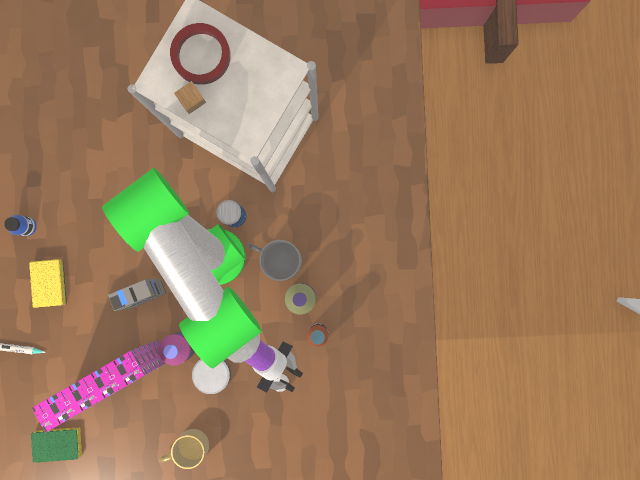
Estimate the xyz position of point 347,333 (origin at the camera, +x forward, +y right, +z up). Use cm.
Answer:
(201.9, 6.3, -21.3)

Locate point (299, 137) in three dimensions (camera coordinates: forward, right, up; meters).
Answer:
(2.028, -0.047, 0.235)

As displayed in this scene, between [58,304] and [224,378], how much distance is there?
0.409 m

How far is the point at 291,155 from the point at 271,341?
42.7 centimetres

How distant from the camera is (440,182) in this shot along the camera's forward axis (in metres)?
2.746

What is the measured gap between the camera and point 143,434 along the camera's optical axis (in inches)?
79.29

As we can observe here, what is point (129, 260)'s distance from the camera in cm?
202.9

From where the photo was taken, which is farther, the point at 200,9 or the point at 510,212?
the point at 510,212

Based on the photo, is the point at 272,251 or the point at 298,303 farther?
the point at 272,251

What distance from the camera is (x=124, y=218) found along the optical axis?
1428 millimetres

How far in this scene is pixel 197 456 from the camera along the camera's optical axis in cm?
200.7

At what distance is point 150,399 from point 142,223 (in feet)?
2.328

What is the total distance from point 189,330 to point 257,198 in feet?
1.980

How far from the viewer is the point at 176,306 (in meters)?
2.024

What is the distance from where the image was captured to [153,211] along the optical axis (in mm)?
1431

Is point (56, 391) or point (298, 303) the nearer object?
point (298, 303)

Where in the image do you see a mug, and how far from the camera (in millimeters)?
(279, 259), 2023 millimeters

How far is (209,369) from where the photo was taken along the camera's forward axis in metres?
1.984

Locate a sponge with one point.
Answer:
(47, 283)
